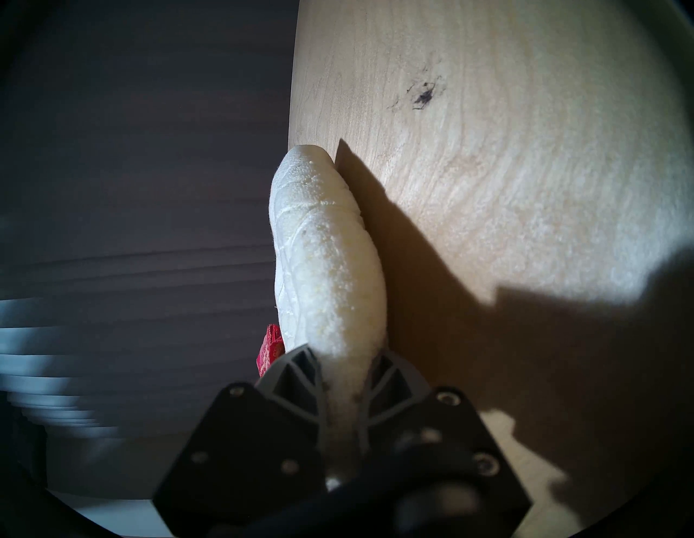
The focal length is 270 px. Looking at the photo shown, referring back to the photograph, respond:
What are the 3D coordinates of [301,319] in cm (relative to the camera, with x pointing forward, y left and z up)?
(10.9, 1.8, -2.2)

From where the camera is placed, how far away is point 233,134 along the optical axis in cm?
77.5

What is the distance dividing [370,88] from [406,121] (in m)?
0.044

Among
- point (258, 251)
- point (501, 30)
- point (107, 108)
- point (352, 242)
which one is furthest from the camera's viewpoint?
point (258, 251)

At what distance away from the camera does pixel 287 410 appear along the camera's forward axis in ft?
0.236

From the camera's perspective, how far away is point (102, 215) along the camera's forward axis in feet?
2.532

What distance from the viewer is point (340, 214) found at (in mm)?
124

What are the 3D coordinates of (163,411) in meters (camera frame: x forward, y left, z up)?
(1.602, 1.231, -0.994)

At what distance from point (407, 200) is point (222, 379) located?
5.849 ft

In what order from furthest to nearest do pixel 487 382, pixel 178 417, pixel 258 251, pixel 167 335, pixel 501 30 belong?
pixel 178 417, pixel 167 335, pixel 258 251, pixel 487 382, pixel 501 30

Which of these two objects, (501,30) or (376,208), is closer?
(501,30)

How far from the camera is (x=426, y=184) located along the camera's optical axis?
0.352ft

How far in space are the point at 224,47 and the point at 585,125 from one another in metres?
0.887

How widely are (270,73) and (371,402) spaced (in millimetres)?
896

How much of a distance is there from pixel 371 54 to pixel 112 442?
289.3cm

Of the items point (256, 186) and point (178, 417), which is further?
point (178, 417)

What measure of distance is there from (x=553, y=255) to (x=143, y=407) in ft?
7.248

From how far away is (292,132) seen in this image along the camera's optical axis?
1.054ft

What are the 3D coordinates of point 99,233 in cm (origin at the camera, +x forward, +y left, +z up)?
(79.9, 85.8, 12.0)

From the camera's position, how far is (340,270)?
0.108 meters

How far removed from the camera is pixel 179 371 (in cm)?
138.1

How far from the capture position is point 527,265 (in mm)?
71
